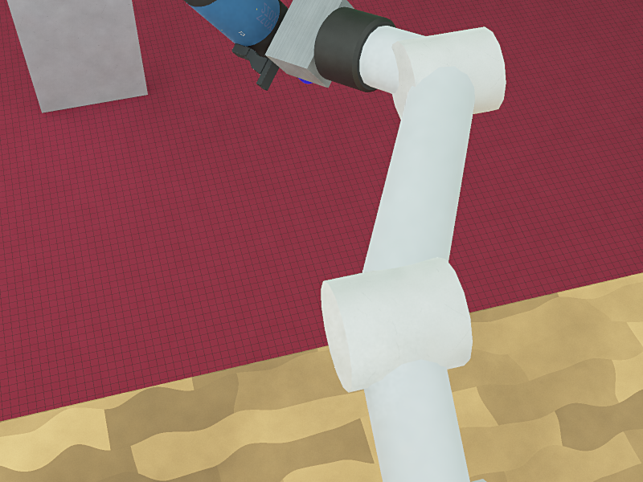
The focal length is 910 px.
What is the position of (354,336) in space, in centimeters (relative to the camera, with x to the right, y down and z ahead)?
(1.9, 5.5, 52.8)

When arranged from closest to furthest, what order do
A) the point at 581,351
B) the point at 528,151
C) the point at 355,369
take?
the point at 355,369, the point at 581,351, the point at 528,151

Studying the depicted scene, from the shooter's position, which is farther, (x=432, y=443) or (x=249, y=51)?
(x=249, y=51)

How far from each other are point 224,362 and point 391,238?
123.1 centimetres

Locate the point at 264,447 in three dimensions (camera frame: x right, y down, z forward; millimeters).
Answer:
(-49, 177, 779)

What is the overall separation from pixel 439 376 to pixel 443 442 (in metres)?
0.04

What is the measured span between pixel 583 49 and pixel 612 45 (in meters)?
0.08

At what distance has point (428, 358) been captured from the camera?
21.42 inches

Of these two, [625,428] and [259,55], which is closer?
[625,428]

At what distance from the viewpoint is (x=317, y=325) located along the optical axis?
1827mm

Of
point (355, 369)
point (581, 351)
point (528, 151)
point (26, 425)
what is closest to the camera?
point (355, 369)

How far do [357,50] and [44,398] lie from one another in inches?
46.82

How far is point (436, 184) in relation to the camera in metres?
0.62

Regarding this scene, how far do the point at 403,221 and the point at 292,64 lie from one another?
27.2cm

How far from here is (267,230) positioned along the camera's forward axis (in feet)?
6.44

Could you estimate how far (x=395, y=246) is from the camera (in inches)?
22.81

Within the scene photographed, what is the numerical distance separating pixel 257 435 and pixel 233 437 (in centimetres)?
2.1

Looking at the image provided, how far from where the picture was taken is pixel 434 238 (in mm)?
590

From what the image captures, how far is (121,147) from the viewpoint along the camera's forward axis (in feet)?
6.84

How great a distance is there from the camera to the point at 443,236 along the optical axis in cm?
59.9

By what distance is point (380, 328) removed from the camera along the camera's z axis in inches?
20.91

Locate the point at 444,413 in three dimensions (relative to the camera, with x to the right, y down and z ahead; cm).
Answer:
(7.4, 10.4, 54.7)
